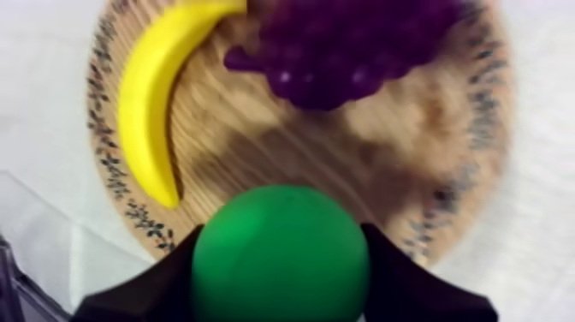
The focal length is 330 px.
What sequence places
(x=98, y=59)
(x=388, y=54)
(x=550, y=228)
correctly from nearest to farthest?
1. (x=388, y=54)
2. (x=550, y=228)
3. (x=98, y=59)

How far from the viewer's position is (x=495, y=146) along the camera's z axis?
0.568 feet

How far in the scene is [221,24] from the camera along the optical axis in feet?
0.665

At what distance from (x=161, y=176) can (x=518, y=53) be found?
9.71 inches

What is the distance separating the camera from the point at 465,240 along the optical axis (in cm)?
20.1

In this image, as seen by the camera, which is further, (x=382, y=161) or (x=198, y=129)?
(x=198, y=129)

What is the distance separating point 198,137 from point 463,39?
18.1cm

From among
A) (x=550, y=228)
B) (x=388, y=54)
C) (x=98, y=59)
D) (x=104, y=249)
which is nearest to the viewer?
(x=388, y=54)

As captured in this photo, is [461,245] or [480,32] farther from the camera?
[461,245]

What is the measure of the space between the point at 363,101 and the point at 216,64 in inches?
3.85

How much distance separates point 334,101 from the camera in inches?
6.61

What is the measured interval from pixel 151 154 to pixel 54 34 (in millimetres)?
182

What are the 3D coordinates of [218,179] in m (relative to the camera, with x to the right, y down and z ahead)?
(-0.054, 0.012, 0.224)

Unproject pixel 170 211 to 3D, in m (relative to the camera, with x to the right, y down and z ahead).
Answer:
(-0.093, 0.036, 0.232)

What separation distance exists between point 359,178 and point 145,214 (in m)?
0.162

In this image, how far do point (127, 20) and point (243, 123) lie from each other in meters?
0.123

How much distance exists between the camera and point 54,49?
0.240m

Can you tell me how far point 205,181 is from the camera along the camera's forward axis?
0.743ft

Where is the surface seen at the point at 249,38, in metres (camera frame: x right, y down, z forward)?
(-0.030, -0.079, 0.202)

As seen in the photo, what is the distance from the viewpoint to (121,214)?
0.785 feet

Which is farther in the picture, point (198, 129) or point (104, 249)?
point (104, 249)

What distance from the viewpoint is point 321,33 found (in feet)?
0.475

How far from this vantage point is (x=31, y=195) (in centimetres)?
28.3
